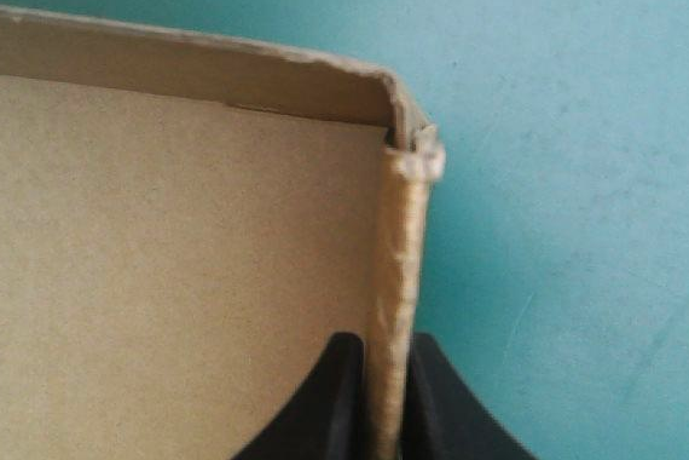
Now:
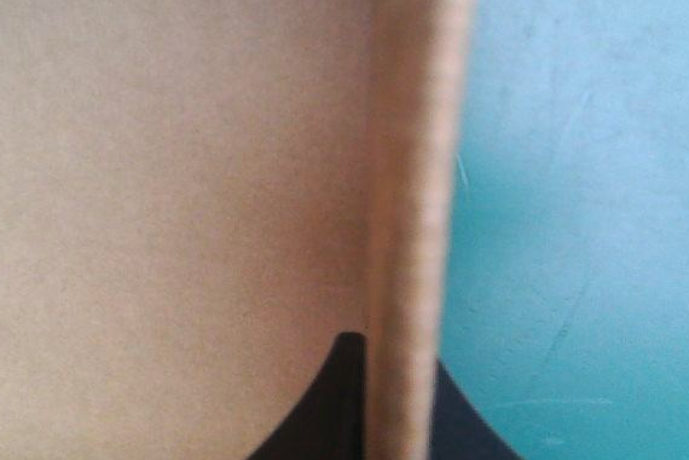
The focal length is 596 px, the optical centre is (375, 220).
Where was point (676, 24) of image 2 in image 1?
[591, 247]
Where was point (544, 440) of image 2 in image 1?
out of view
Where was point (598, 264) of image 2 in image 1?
[541, 433]
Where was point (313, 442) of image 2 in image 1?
on the gripper
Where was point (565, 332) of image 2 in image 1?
out of view
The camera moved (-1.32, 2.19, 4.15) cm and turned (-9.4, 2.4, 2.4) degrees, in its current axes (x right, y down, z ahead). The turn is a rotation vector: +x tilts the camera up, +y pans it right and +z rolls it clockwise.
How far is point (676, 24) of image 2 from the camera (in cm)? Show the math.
Match in image 1: (591, 247)
Lens distortion: small
Corrected for the turn = (591, 247) rotated by (9.4, -2.4, -2.4) degrees = (563, 141)
Disparity in y = 141 − 24 = 117 px
Pixels from centre = 141 − 220 = -79 px
Depth = (focal length × move down − pixels from centre × move ahead) / disparity = (596 × 2.19 − (-79) × 4.15) / 117 = (1305.24 − (-327.85)) / 117 = 1633.09 / 117 = 14.0 cm
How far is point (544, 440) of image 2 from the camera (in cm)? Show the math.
Match in image 1: out of view, so can't triangulate
Depth by eye ≈ 18.0 cm
